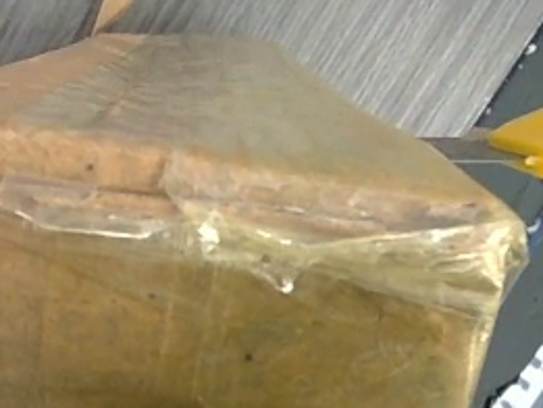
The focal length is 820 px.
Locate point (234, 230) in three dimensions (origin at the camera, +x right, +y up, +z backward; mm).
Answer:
(-3, -2, -65)

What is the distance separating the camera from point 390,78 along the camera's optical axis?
0.292 metres

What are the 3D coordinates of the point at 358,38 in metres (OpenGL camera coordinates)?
(0.027, 0.053, -0.280)

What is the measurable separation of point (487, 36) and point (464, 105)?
0.024 metres

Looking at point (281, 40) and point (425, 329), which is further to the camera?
point (281, 40)

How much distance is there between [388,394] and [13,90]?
0.047 m

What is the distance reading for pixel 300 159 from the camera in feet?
0.235

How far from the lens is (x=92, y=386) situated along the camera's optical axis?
6.6cm

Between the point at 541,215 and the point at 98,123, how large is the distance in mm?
310

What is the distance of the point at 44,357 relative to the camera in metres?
0.065

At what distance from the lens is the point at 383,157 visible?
0.080 m

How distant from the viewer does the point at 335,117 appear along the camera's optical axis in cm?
10.3

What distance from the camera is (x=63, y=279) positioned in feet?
0.210

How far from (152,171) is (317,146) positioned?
0.020 metres

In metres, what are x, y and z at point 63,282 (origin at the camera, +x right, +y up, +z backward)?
(-0.017, -0.006, -0.064)

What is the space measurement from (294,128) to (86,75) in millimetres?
31

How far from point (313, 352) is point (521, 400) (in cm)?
34.1

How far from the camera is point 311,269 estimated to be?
0.066 m

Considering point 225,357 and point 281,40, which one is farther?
point 281,40

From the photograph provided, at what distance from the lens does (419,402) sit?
0.071 metres
